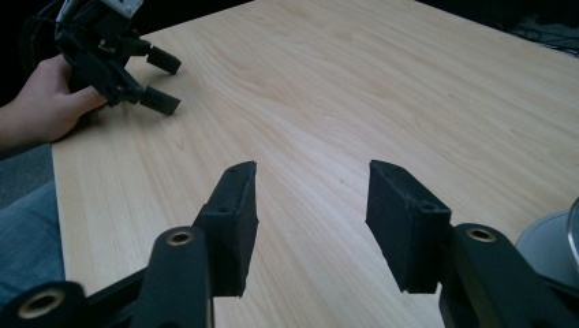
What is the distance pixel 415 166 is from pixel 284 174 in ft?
0.405

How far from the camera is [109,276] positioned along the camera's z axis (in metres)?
0.228

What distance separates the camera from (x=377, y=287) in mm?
210

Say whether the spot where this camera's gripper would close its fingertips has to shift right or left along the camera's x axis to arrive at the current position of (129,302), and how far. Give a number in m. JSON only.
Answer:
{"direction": "left", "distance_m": 0.043}

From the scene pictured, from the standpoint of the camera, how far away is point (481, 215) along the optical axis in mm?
240

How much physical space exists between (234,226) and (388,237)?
1.75 inches

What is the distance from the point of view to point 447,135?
301 millimetres

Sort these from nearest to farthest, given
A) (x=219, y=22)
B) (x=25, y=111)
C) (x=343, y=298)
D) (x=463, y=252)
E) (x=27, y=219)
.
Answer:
1. (x=463, y=252)
2. (x=343, y=298)
3. (x=25, y=111)
4. (x=27, y=219)
5. (x=219, y=22)

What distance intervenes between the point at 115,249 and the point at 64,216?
0.227 ft

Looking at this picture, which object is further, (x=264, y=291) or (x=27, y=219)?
(x=27, y=219)

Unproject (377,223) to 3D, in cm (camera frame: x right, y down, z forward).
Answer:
(2.8, 1.9, 9.3)

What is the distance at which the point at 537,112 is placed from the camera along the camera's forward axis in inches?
12.35

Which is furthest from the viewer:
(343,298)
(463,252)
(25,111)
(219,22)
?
(219,22)

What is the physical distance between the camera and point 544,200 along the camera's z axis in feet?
0.802

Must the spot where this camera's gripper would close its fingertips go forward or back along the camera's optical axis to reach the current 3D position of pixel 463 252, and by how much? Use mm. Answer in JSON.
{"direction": "back", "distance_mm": 50}

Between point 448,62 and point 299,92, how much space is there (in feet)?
0.667

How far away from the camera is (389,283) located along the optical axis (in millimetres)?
211

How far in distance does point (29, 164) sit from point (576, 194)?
159.2cm

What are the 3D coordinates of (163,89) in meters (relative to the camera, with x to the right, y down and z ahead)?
(-0.167, -0.099, 0.394)

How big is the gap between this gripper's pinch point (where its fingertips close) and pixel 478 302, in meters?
0.067

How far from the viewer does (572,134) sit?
0.290 m

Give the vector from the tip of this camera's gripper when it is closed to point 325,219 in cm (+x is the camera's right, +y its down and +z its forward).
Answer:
(2.2, 4.0, 13.6)

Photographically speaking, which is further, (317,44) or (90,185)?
(317,44)

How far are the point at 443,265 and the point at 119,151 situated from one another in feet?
1.099

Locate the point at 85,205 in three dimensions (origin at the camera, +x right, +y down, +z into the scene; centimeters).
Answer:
(-19.0, 3.9, 27.5)

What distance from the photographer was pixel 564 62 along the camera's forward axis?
1.214 ft

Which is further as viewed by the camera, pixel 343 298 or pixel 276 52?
pixel 276 52
